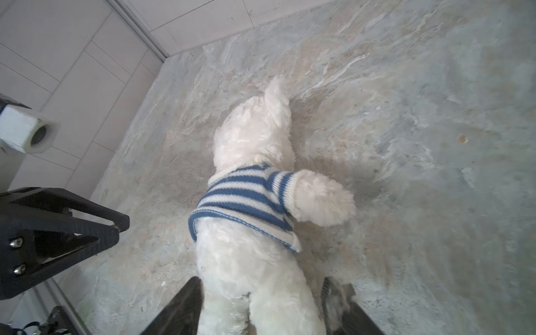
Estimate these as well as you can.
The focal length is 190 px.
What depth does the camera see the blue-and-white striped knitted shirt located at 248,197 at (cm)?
Approx. 16.8 centimetres.
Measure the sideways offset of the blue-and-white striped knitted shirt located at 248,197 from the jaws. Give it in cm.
0.7 centimetres to the left.
